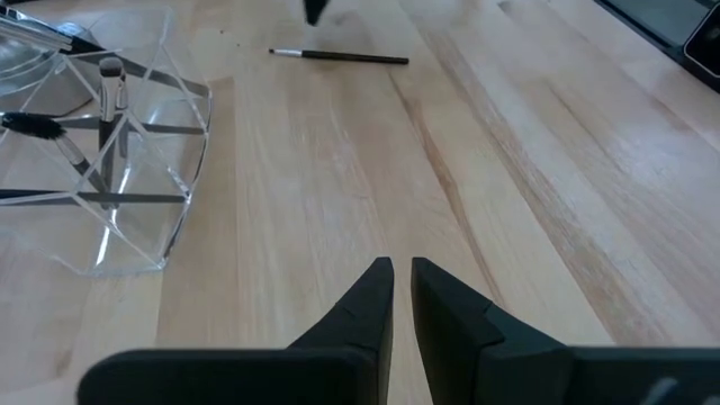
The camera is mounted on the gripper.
Tell me the distance between the camera and the makeup brush located at (28, 124). Report lengths in centimetres. Return JSON.
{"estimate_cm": 12.7}
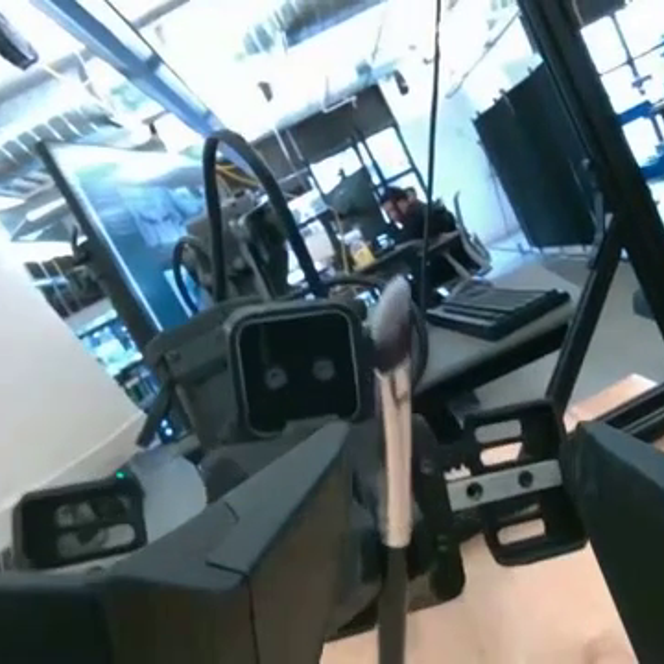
Tell me the distance between the camera and the silver ferrule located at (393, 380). Report lengths in centimetres. Return JSON.
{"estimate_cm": 9.7}
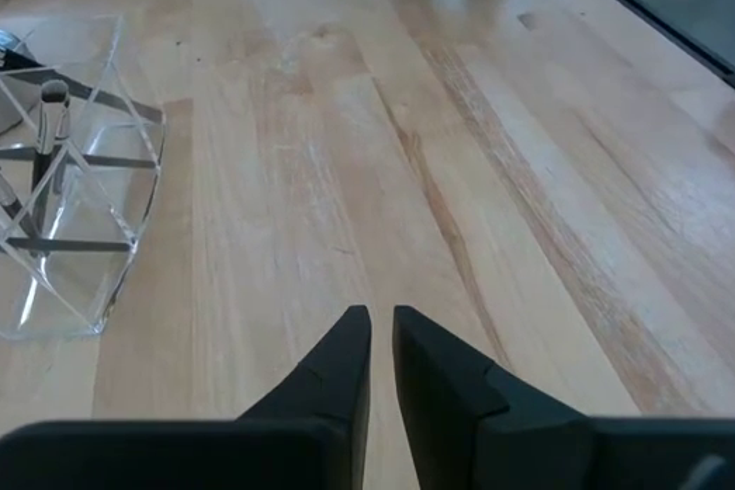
Tell me the distance between the camera and the holder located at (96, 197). Report lengths in centimetres. Return JSON.
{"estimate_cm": 29.5}
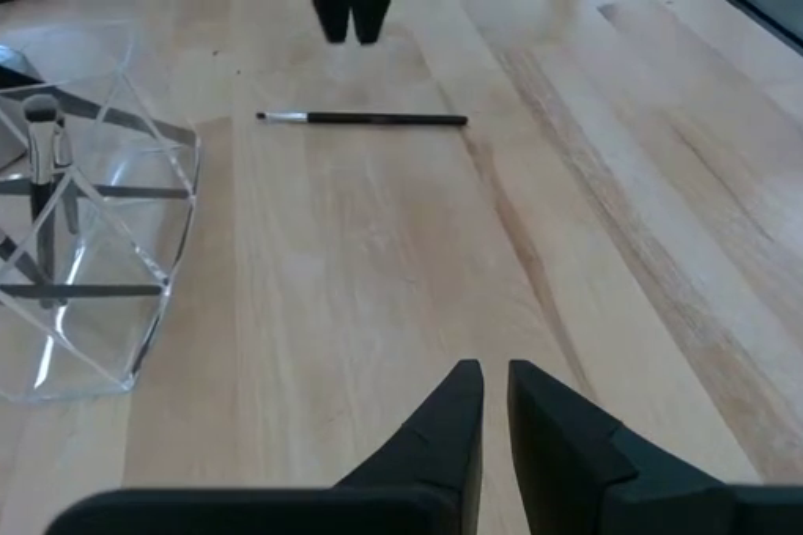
Tell me the distance between the camera and the makeup brush located at (38, 104). Report lengths in centimetres. Return JSON.
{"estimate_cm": 15.4}
